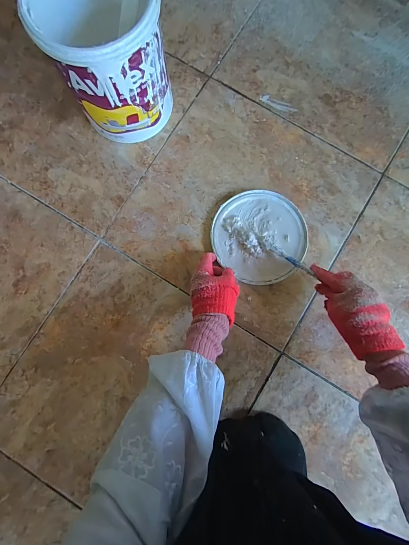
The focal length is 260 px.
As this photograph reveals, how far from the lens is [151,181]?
1.636ft

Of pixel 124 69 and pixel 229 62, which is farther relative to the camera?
pixel 229 62

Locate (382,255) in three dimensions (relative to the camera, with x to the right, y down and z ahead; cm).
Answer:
(33.9, -3.4, 48.7)

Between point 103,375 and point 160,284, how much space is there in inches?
7.56

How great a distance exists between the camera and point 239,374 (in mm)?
465

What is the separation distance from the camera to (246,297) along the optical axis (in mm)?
478

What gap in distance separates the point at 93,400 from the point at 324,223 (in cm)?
54.0

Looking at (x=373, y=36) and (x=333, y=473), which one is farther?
(x=373, y=36)

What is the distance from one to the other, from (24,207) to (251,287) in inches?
18.40

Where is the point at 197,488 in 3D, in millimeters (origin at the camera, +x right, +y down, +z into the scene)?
(-8, 215, 260)

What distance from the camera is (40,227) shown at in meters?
0.49

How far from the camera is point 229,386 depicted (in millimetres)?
463

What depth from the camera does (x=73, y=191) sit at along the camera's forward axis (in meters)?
0.50

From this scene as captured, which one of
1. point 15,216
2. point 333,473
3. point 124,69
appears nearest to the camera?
point 124,69

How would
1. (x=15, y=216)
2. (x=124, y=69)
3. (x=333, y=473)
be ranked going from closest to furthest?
1. (x=124, y=69)
2. (x=333, y=473)
3. (x=15, y=216)

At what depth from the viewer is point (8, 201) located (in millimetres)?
498

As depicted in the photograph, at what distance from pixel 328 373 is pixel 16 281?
1.973ft

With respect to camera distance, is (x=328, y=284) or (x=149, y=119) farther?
(x=149, y=119)

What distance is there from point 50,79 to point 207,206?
1.379ft

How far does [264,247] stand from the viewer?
18.32 inches

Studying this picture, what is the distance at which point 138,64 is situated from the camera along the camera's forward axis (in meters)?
0.36

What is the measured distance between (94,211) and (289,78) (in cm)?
47.8

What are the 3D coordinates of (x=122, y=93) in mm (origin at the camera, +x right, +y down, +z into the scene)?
(-126, -275, 386)
